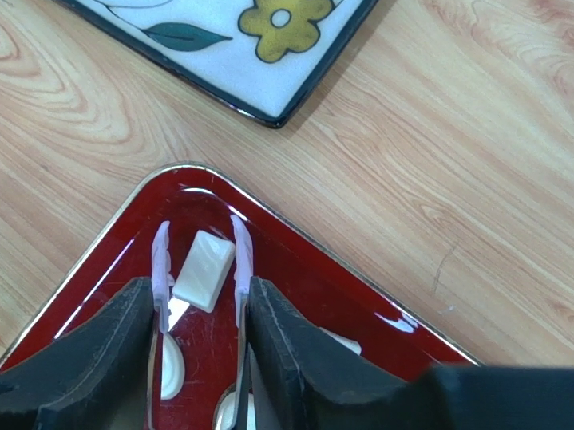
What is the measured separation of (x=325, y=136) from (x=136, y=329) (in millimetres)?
190

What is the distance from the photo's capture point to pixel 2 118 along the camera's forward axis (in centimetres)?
26.8

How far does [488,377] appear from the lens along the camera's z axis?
0.037 metres

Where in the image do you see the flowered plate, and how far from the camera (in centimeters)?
(234, 18), 27.3 centimeters

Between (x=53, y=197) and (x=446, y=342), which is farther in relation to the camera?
(x=53, y=197)

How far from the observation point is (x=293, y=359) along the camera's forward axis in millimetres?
87

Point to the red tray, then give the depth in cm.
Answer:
(318, 261), 25.4 cm

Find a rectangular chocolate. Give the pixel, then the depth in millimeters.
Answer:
[205, 270], 249 millimeters

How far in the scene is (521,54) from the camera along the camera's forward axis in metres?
0.287

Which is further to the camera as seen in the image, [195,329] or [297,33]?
[297,33]

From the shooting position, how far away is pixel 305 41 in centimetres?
26.5

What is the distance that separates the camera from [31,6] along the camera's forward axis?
282 millimetres

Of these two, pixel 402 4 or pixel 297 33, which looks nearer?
pixel 297 33

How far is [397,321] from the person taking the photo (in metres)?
0.252

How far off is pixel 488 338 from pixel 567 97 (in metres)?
0.127

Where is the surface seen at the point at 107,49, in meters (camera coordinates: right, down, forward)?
(-0.101, -0.093, 0.279)

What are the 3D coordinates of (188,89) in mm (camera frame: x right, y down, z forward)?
(-54, -68, 276)

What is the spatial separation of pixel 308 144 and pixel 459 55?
91mm

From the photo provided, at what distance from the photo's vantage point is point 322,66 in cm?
25.8

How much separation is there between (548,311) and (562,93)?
10.9cm
